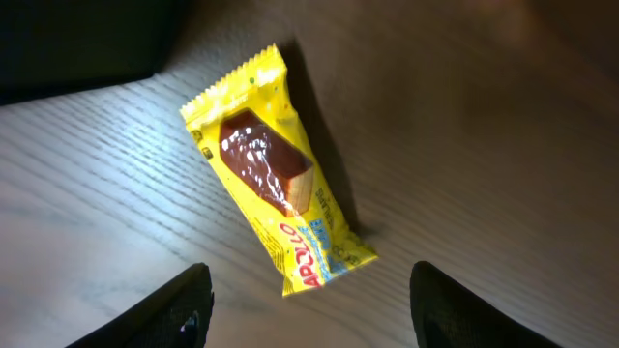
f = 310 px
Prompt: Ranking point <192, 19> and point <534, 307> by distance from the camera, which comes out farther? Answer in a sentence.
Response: For point <192, 19> versus point <534, 307>, the deeper object is point <534, 307>.

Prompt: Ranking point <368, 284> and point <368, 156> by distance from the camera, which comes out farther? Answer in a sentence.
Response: For point <368, 284> versus point <368, 156>, the deeper object is point <368, 284>.

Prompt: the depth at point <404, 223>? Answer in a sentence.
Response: In camera coordinates, point <404, 223> has a depth of 6.6 in.

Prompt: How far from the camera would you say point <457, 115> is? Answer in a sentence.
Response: The distance from the camera to point <457, 115> is 5.8 in.

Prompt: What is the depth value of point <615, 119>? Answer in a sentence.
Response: The depth of point <615, 119> is 5.7 in.

